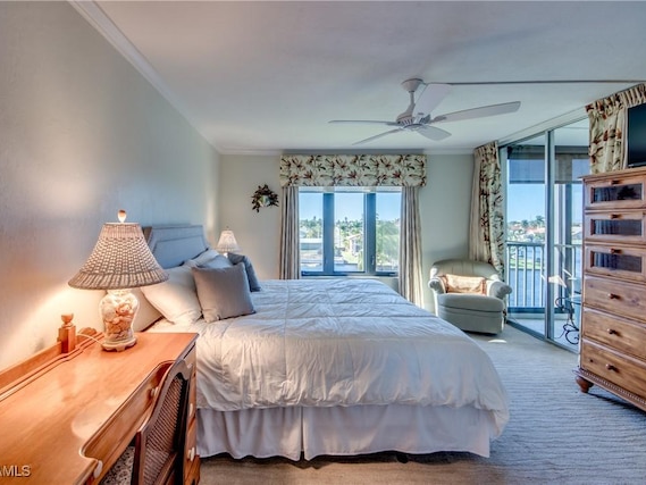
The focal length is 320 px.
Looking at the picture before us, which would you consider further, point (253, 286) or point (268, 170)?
point (268, 170)

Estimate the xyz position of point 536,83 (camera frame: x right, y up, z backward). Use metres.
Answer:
(1.71, 1.28, -2.60)

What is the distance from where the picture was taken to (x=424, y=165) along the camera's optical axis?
475cm

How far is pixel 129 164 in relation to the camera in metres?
2.03

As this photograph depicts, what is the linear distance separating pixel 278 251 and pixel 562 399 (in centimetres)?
362

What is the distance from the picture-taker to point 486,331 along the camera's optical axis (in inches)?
157

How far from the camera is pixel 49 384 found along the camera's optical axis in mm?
1068

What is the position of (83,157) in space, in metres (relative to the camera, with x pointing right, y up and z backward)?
(-1.21, 0.43, -1.57)

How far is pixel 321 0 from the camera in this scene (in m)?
1.57

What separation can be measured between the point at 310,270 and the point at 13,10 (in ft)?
13.9

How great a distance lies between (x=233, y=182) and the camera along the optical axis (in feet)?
15.7

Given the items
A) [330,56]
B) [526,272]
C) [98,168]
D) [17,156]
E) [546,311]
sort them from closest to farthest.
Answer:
[17,156]
[98,168]
[330,56]
[546,311]
[526,272]

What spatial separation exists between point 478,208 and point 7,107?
4950 millimetres

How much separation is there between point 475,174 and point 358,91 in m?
2.89

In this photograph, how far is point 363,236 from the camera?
5.07 m

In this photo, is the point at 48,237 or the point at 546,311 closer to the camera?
the point at 48,237

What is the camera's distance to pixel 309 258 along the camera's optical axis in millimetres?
5051

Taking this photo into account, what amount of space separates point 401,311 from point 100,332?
1.85 metres

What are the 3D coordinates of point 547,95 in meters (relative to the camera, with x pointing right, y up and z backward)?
(1.99, 1.30, -2.87)

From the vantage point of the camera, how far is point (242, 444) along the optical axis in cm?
185

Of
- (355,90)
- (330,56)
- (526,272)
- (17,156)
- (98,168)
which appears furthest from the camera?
(526,272)

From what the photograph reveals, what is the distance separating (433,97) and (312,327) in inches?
69.6

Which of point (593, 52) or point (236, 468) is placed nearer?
point (236, 468)
